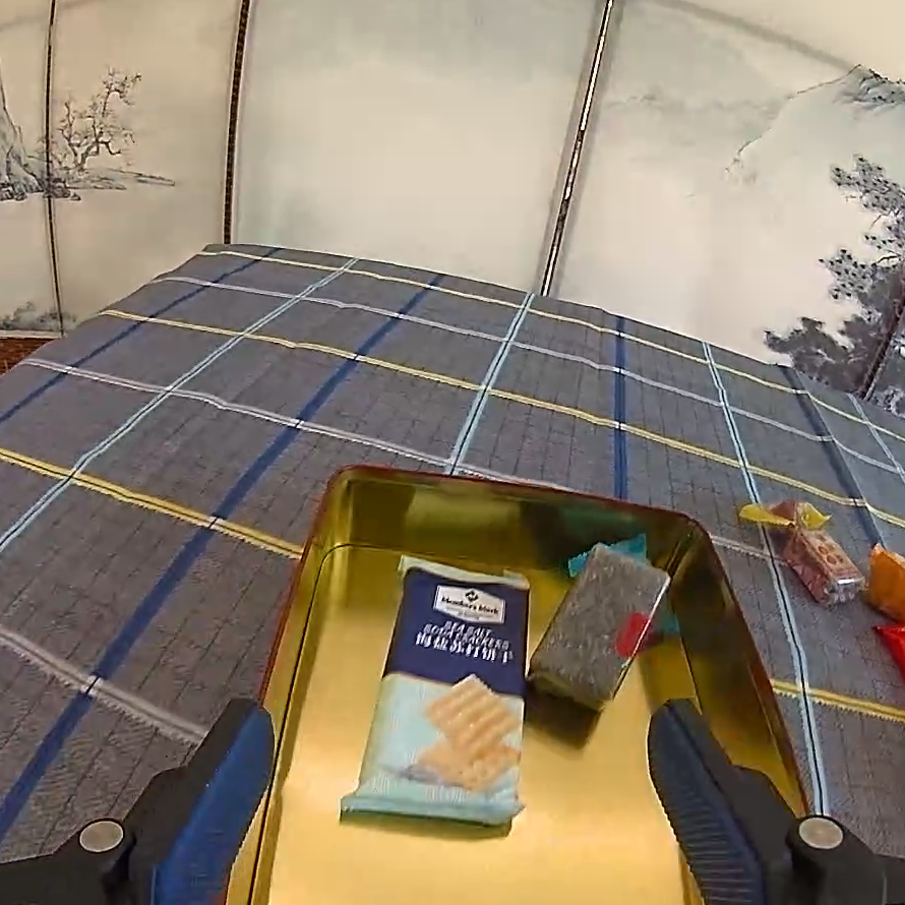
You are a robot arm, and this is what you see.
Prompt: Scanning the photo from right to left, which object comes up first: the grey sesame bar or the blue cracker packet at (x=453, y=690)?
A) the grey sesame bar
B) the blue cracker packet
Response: A) the grey sesame bar

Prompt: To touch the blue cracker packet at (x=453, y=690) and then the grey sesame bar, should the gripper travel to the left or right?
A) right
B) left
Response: A) right

